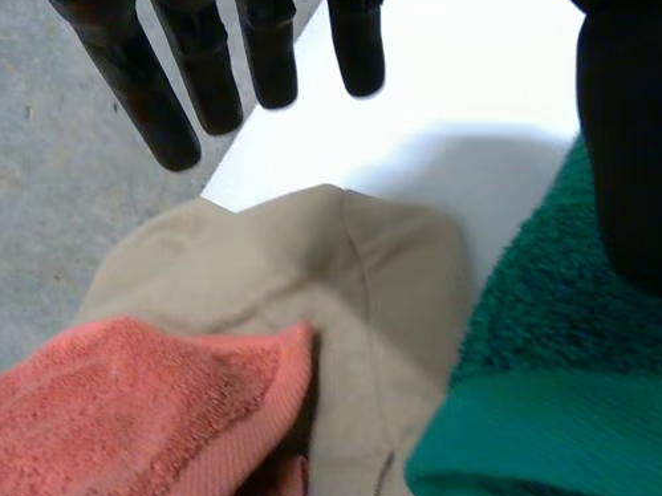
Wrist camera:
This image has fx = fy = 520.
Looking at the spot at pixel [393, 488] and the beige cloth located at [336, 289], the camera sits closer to the spot at pixel [393, 488].
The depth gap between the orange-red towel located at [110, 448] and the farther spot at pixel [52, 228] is 286 millimetres.
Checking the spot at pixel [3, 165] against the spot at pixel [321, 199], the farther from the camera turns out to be the spot at pixel [3, 165].
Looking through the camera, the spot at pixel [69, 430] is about 197 millimetres away.
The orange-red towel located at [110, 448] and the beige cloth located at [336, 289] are 92 millimetres apart.
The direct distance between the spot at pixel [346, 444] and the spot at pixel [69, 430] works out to 110 millimetres.
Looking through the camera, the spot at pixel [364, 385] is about 165 millimetres away.
